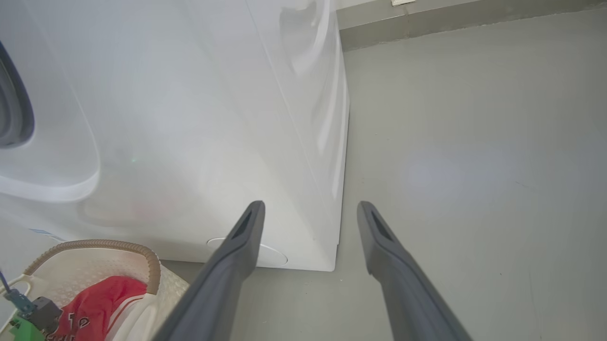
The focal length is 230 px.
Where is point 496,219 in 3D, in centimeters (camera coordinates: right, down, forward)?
(25.8, 6.6, 30.2)

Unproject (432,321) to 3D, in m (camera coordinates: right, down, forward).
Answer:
(0.031, 0.037, 0.055)

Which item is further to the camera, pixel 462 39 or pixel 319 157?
pixel 462 39

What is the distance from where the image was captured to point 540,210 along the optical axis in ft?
0.960

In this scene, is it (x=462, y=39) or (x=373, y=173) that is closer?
(x=373, y=173)

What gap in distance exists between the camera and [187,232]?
263mm

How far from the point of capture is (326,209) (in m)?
0.260

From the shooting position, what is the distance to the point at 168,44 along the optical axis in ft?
0.303

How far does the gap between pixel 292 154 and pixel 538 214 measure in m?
0.343

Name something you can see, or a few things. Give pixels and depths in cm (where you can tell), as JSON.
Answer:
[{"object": "white washing machine", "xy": [189, 119]}, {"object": "round cap", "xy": [275, 255], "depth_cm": 27.6}]

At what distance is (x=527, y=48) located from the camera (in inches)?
19.74

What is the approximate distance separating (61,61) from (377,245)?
6.46 inches

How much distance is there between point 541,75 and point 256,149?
618mm

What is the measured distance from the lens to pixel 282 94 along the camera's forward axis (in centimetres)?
15.5

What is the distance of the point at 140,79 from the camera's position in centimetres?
10.7

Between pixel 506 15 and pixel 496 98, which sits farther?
pixel 506 15

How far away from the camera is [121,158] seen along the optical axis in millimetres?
165

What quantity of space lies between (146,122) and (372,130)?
1.423ft
